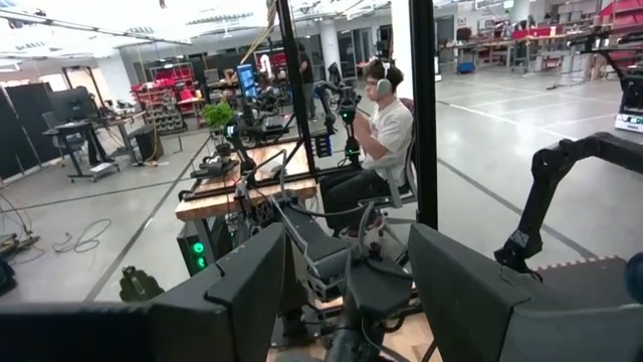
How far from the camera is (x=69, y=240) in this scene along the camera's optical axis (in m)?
3.569

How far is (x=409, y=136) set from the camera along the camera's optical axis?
211.2 cm

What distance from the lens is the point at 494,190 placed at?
10.404ft

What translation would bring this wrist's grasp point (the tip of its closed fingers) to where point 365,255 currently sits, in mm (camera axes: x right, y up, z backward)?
(43, -73, -308)

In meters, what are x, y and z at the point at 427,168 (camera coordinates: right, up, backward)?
(0.224, 0.034, -0.702)

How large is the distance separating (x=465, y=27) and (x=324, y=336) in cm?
652.7

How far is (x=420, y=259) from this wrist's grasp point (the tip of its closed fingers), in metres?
0.023

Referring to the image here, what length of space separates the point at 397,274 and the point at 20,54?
7.028 m

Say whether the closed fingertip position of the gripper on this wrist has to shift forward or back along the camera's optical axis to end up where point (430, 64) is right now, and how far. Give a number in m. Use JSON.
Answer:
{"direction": "forward", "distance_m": 0.525}

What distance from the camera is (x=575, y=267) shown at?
2080mm

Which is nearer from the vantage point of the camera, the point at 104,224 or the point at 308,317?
the point at 308,317

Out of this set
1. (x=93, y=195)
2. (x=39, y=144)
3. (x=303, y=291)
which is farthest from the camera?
(x=39, y=144)

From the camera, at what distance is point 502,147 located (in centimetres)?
414.6

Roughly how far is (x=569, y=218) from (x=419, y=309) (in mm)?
2485

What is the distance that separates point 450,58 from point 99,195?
6.546 m

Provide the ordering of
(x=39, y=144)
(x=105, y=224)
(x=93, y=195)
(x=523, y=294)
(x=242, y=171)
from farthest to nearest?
1. (x=39, y=144)
2. (x=93, y=195)
3. (x=105, y=224)
4. (x=242, y=171)
5. (x=523, y=294)

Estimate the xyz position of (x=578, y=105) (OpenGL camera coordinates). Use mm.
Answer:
(4093, 1269, -5180)

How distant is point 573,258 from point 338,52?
4.549 meters

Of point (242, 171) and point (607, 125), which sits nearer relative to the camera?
point (242, 171)

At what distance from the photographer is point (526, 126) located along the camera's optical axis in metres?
4.699

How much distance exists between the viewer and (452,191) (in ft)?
10.841

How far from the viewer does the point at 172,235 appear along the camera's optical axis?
336.9 centimetres

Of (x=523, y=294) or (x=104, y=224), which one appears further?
(x=104, y=224)

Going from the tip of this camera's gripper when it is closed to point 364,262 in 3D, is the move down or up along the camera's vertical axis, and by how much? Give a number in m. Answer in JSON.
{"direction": "down", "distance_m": 0.082}

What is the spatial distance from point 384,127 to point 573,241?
1.664 metres

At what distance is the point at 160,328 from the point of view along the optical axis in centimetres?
3.6

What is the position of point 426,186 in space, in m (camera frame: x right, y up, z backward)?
(0.226, -0.006, -0.717)
